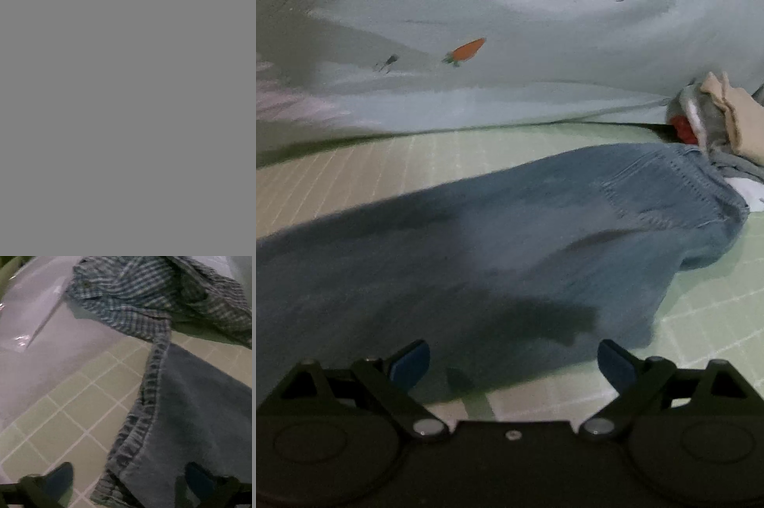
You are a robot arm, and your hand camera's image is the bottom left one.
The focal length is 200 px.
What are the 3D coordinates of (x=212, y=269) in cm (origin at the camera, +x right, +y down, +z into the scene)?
(19.2, -26.9, 38.4)

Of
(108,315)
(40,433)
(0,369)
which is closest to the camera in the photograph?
(40,433)

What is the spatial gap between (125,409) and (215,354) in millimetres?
179

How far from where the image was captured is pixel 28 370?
0.740ft

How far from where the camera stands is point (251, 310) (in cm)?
45.8

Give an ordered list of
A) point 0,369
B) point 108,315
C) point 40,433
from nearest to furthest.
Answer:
point 40,433 < point 0,369 < point 108,315

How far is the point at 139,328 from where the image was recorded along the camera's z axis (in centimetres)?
28.5

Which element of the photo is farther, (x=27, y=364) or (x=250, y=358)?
(x=250, y=358)

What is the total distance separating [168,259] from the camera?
0.880 feet

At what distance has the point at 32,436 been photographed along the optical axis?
0.18m

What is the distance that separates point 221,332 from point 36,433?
34.2 centimetres

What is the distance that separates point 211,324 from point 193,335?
43mm

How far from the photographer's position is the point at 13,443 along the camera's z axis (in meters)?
0.17

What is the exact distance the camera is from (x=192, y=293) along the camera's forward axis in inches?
10.41

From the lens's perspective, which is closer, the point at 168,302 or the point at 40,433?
the point at 40,433

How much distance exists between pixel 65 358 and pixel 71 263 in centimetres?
22.4

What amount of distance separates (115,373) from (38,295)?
0.20 m

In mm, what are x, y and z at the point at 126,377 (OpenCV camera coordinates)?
(0, -5, 239)

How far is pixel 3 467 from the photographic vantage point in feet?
0.51

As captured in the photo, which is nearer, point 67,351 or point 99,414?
point 99,414

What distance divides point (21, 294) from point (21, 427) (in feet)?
0.75

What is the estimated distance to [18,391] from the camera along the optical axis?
0.680 feet

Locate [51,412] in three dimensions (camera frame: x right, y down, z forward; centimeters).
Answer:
(-7.7, 3.0, 19.8)
